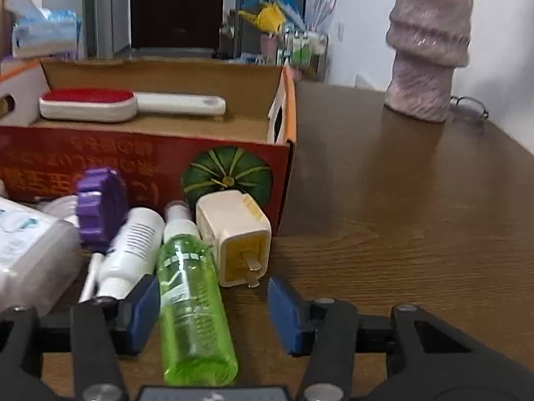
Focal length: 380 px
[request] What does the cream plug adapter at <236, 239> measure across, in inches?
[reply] It's about 1.4 inches across.
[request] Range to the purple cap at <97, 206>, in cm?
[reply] Maybe 20.6 centimeters.
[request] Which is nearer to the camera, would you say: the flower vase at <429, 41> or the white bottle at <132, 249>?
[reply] That's the white bottle.
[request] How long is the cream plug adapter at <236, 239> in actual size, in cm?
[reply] Somewhere around 5.9 centimeters.
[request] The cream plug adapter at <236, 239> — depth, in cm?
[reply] Depth: 19.7 centimeters.
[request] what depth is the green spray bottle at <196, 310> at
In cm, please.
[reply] Roughly 16.2 centimeters.
